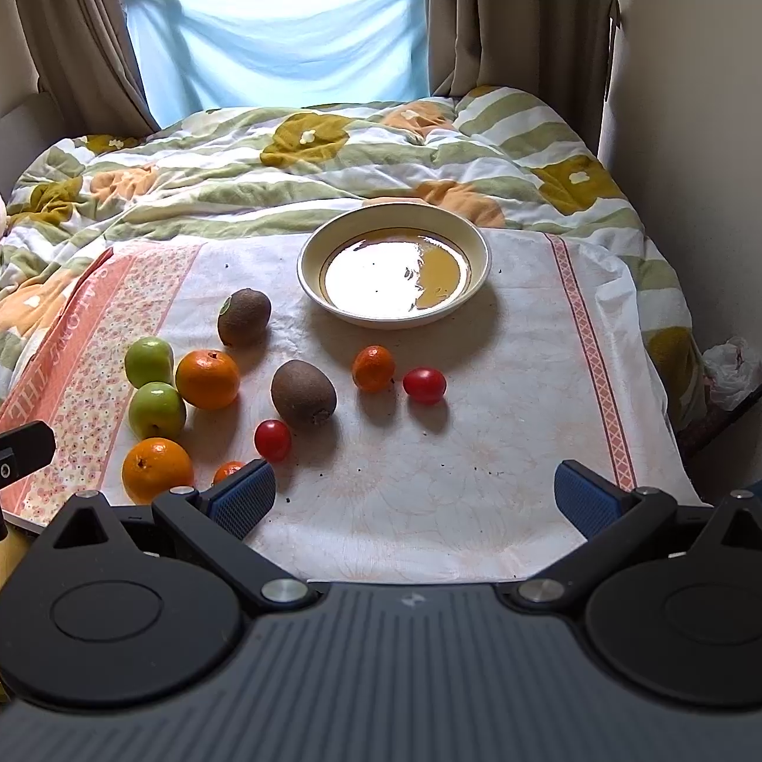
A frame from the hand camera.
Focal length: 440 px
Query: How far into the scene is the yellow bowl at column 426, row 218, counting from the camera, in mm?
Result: 493 mm
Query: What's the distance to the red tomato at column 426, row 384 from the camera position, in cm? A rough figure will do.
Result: 35 cm
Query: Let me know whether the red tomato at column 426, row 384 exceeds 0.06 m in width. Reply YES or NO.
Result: NO
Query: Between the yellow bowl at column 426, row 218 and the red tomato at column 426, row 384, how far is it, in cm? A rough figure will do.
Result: 24 cm
